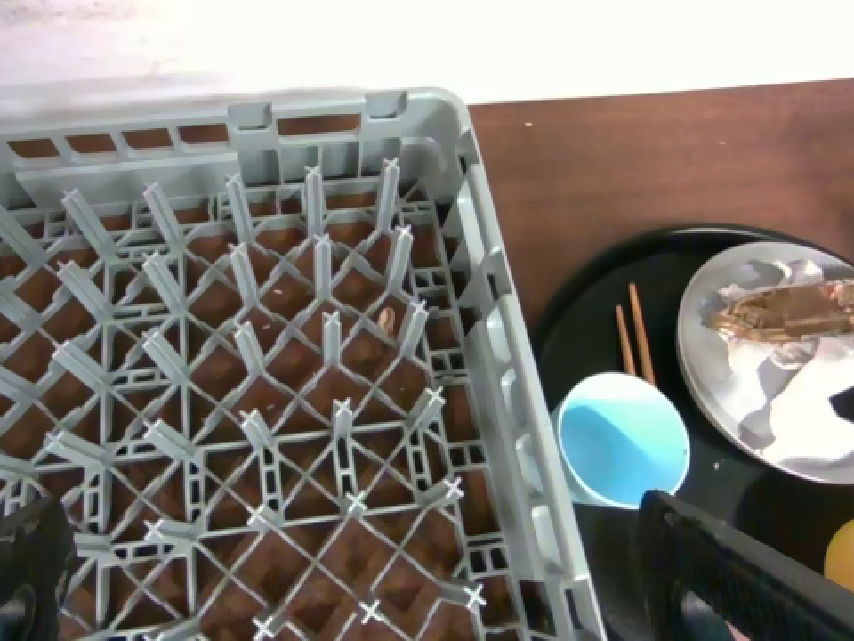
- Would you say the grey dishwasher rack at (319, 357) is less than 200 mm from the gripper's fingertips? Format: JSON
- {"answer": false}
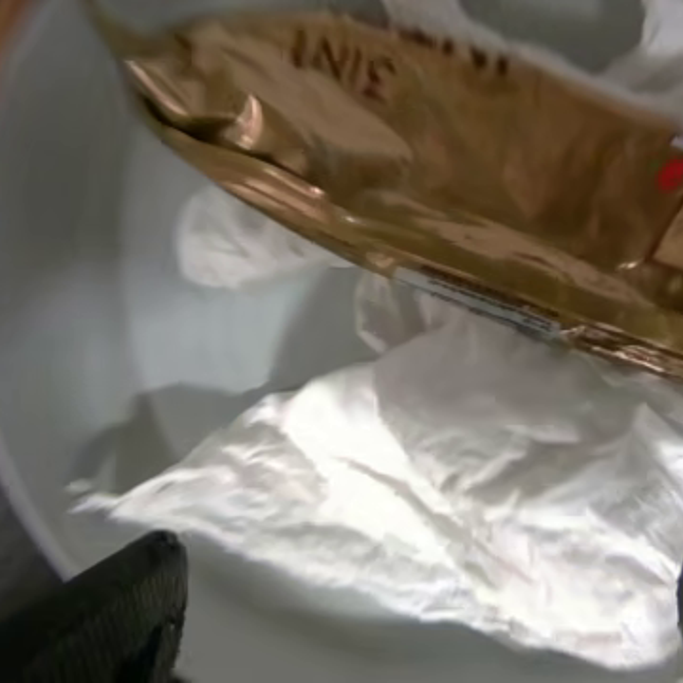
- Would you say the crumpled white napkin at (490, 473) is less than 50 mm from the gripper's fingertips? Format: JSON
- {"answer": true}
